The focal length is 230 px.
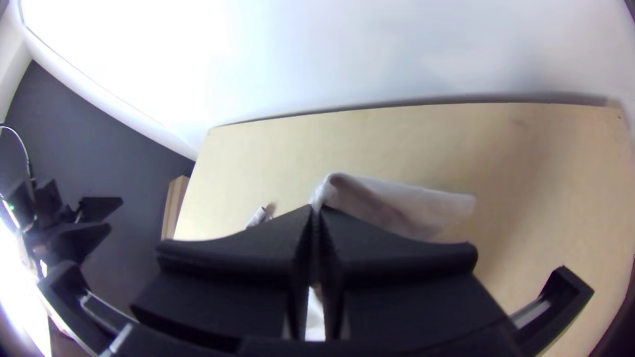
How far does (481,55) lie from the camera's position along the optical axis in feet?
0.84

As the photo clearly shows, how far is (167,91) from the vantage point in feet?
1.92

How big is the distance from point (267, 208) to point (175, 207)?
1.15 meters

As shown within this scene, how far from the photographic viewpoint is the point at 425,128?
350 millimetres

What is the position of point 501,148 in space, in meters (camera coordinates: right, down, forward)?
(0.283, -0.004, 0.262)

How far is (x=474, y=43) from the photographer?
244 millimetres

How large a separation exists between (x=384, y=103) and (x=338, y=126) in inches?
4.20

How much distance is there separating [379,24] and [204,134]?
844mm

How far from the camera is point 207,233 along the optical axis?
1.790 feet

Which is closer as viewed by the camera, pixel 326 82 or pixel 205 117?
pixel 326 82

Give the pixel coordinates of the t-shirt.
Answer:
[404, 201]

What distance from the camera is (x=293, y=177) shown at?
461 mm

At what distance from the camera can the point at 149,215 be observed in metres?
1.30

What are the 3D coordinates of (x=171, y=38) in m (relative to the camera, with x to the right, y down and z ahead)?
(-0.299, -0.233, 0.357)

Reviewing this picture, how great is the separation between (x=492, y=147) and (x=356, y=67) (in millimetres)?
263

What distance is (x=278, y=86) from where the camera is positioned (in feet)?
1.55

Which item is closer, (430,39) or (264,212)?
(430,39)

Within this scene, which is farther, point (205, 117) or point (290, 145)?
point (205, 117)
